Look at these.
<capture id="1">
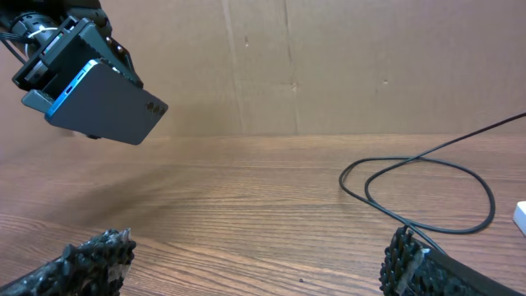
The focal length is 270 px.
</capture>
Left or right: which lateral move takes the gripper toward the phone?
Left.
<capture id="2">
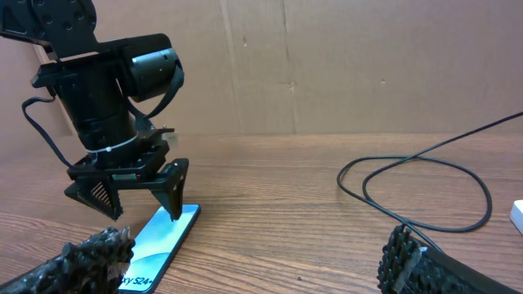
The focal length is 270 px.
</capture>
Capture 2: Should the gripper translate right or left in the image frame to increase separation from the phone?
Right.
